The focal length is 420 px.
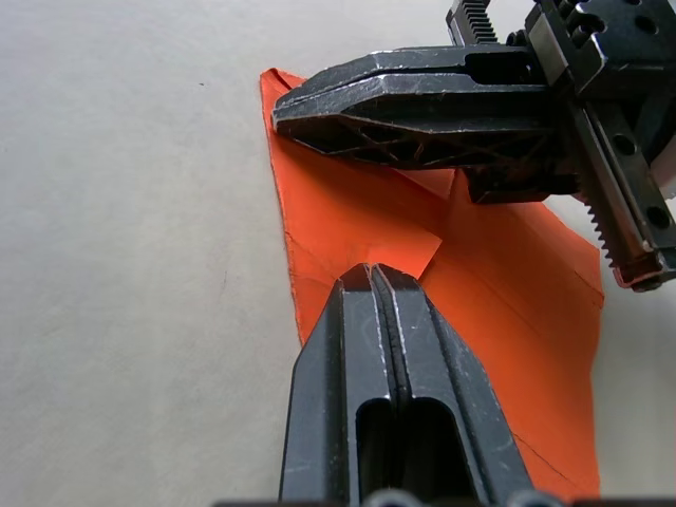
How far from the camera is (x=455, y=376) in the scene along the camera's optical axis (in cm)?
6.4

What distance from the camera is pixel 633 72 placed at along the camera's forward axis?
0.329 feet

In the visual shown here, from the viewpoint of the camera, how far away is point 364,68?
0.366 ft

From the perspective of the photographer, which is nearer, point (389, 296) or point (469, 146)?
point (389, 296)

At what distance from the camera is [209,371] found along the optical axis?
0.087 meters

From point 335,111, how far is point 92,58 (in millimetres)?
66

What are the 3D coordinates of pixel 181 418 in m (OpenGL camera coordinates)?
(-0.031, -0.033, -0.081)

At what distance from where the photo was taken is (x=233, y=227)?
0.104 meters

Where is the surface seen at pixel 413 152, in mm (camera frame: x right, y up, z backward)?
(21, 28, -117)

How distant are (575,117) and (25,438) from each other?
0.139m

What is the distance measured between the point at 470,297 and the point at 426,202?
3.4cm

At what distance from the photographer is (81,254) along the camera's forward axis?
86mm

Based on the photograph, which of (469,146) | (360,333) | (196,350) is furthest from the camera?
(469,146)

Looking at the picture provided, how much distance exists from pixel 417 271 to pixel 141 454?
0.079 m

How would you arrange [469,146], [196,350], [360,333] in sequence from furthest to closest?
[469,146] → [196,350] → [360,333]

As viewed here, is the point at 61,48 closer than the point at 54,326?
No

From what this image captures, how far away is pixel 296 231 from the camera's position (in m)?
0.110

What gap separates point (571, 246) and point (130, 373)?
16.1 centimetres

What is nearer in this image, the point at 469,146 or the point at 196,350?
the point at 196,350

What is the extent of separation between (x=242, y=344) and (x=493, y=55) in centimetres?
10.3

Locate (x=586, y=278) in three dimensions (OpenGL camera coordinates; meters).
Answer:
(0.097, -0.010, -0.161)

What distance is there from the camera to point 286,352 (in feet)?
0.315

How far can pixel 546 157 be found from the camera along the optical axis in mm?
127
